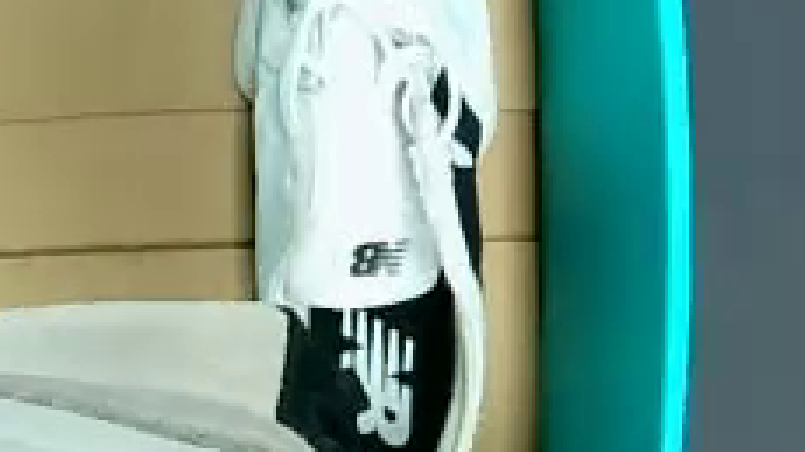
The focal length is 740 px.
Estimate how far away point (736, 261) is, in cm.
37.8
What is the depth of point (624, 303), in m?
0.259
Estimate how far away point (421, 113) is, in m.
0.245
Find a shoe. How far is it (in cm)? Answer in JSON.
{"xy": [365, 40], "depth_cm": 24.0}
